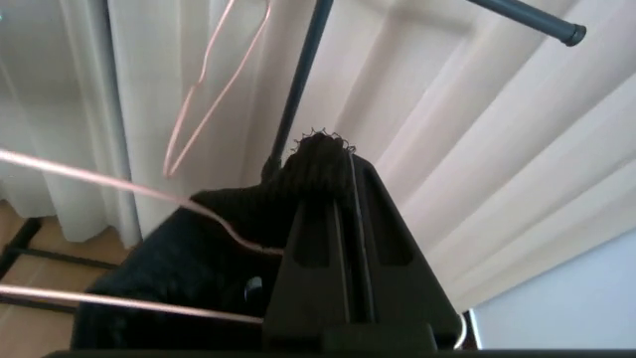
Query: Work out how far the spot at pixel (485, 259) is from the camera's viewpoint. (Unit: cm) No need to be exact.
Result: 114 cm
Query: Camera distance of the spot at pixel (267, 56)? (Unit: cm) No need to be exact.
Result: 62 cm
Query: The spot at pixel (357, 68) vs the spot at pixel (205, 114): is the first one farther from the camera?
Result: no
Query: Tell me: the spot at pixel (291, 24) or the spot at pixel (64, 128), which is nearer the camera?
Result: the spot at pixel (291, 24)
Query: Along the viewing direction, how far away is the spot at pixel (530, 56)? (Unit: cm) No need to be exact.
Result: 60 cm
